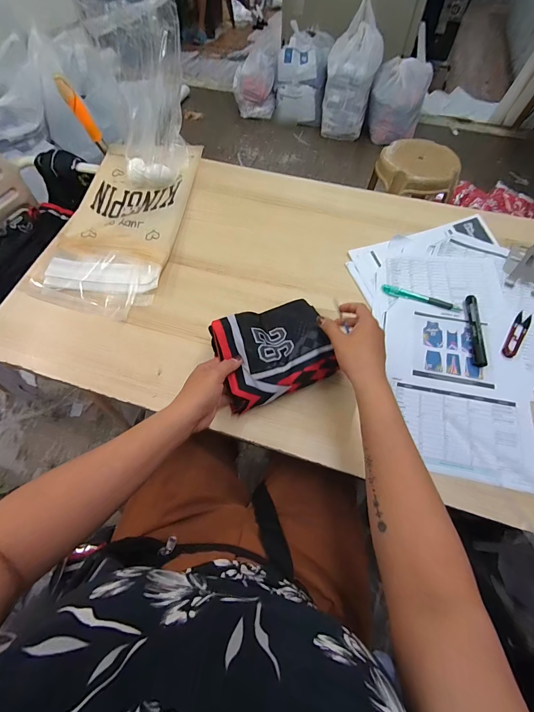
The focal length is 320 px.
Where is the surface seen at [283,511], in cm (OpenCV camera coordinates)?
(2.5, 23.6, 48.5)

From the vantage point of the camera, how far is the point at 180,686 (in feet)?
0.600

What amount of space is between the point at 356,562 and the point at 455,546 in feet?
0.596

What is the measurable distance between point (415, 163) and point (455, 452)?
134.1 centimetres

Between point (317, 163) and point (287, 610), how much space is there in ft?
7.596

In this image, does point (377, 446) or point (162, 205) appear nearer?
point (377, 446)

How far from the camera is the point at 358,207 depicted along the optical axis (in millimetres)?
693

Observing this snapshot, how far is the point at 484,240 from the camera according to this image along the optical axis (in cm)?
62.6

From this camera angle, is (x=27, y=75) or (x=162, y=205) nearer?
(x=162, y=205)

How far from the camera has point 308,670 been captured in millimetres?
200

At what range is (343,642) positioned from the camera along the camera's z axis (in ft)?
0.733

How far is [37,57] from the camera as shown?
154.8 cm

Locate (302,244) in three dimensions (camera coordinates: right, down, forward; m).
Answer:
(0.070, -0.223, 0.641)

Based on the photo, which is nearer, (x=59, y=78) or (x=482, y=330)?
(x=482, y=330)

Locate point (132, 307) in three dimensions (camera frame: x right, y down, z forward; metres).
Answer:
(-0.238, -0.085, 0.567)

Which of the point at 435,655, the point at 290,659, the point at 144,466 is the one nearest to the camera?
the point at 290,659

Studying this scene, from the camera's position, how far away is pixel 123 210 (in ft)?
2.227

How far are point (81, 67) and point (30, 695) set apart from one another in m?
2.360

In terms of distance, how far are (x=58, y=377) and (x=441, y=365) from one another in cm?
62.2

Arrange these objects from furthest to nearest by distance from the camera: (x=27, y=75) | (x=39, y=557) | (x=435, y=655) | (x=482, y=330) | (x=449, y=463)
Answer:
(x=27, y=75)
(x=482, y=330)
(x=449, y=463)
(x=39, y=557)
(x=435, y=655)

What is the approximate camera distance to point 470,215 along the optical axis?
0.652 m

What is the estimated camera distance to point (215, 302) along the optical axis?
23.01 inches

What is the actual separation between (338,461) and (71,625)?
1.117 feet
